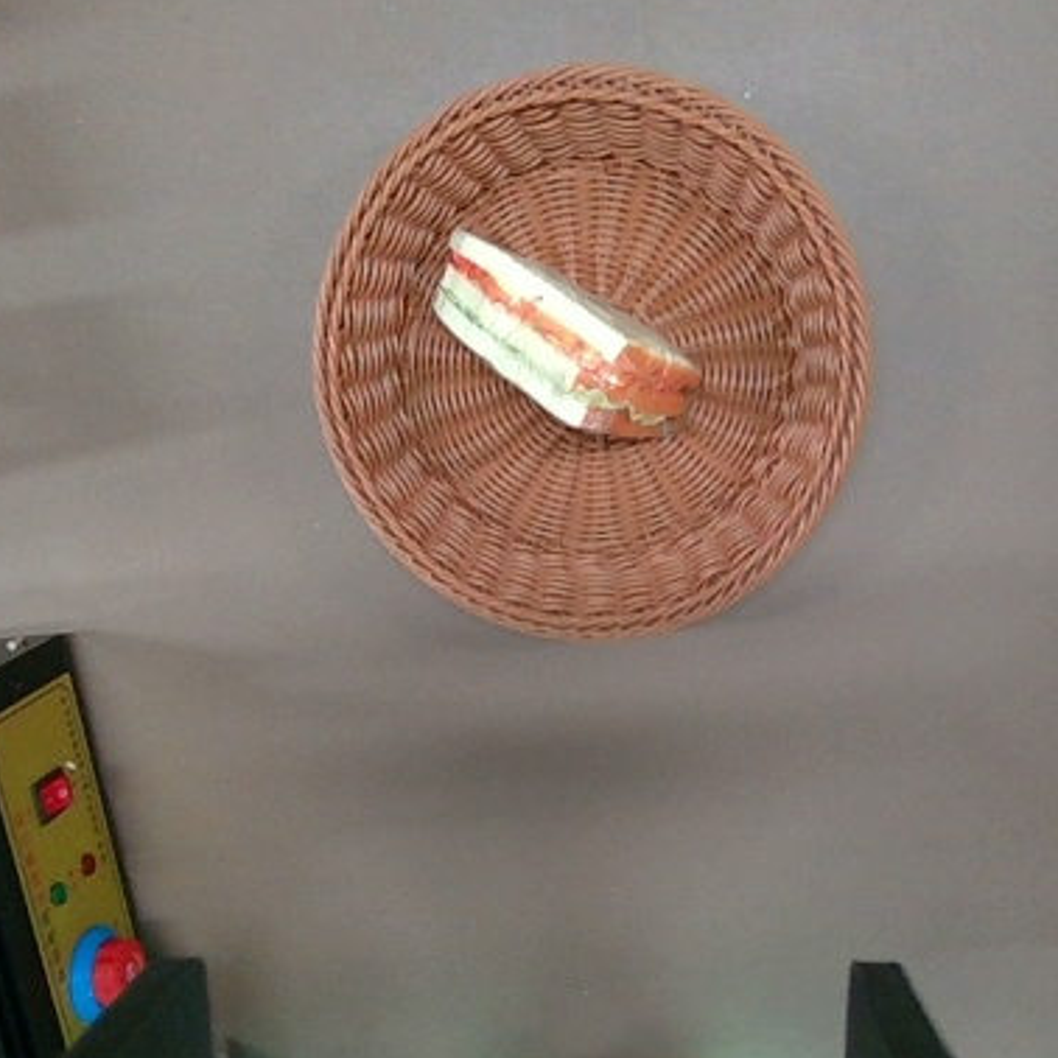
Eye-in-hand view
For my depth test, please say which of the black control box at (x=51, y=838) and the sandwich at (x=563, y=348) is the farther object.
black control box

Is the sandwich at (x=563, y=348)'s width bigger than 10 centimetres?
Nope.

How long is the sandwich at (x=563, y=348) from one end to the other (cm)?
14.8

